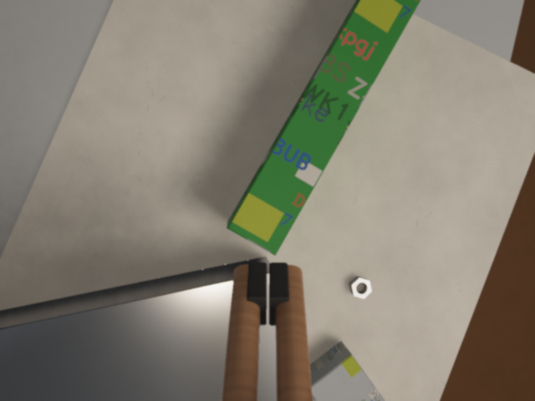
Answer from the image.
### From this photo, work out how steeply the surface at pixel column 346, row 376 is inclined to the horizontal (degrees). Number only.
0

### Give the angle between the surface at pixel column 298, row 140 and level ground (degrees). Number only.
0

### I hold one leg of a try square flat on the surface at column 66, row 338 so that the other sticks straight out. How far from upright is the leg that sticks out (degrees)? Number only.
0

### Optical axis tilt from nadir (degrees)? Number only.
6

